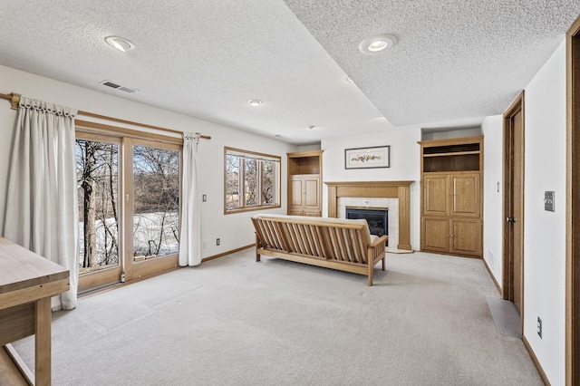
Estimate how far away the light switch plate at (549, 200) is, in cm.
168.8
